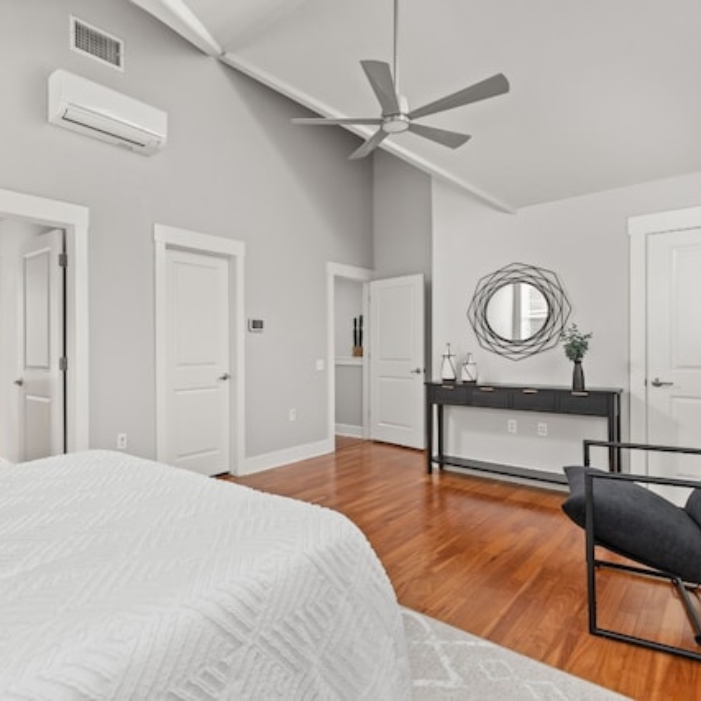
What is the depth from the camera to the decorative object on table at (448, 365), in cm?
473.0
